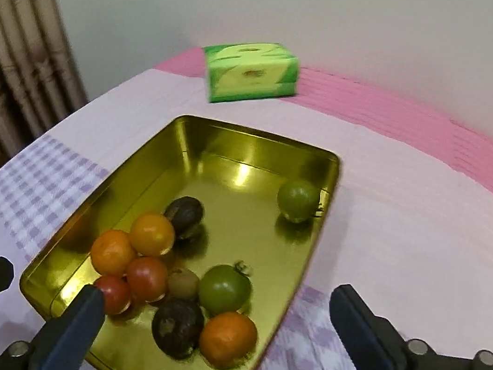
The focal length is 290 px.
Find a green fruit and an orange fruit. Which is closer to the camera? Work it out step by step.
Green fruit: at (223, 288), depth ≈ 18.3 cm
Orange fruit: at (228, 336), depth ≈ 15.6 cm
Comparison: 15.6 < 18.3
Closer: orange fruit
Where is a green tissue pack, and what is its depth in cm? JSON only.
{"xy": [251, 71], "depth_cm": 36.9}
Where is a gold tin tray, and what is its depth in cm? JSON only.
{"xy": [233, 168], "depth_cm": 30.0}
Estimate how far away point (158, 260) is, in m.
0.21
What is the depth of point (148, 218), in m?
0.21
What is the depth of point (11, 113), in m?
0.84
